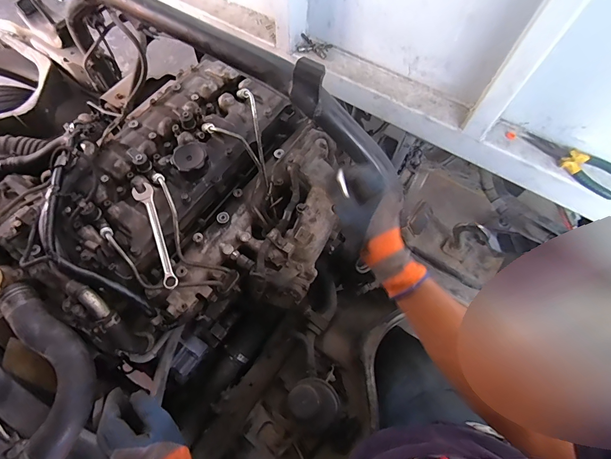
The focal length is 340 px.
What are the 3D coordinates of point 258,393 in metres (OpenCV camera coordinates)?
(-0.110, 0.372, 0.772)

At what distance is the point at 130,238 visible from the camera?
0.573 metres

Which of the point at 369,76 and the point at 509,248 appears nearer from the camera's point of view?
the point at 369,76

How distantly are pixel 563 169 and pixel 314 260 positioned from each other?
1.747ft

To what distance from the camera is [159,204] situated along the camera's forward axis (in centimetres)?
60.4

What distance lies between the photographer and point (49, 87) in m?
0.931

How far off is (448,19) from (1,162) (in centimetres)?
99.6

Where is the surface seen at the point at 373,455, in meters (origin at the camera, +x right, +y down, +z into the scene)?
(0.095, 0.326, 0.506)

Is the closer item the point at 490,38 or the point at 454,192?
the point at 490,38

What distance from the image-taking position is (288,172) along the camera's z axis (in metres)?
0.700

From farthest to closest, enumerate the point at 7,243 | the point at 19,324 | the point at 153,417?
the point at 7,243, the point at 19,324, the point at 153,417

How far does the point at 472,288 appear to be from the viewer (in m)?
0.655

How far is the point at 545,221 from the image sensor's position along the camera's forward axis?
121.7 cm

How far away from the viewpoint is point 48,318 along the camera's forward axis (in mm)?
535

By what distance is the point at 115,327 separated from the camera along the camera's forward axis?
532mm

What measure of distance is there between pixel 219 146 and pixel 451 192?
4.081 feet

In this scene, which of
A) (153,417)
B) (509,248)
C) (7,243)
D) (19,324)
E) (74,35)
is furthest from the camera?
(509,248)

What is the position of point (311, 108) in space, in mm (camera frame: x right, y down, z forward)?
(7, -182, 521)

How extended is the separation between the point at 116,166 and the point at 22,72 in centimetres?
85.0

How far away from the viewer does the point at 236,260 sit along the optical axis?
0.625m

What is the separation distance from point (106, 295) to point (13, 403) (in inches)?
8.83

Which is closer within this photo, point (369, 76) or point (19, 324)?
point (19, 324)

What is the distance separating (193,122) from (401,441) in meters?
0.665
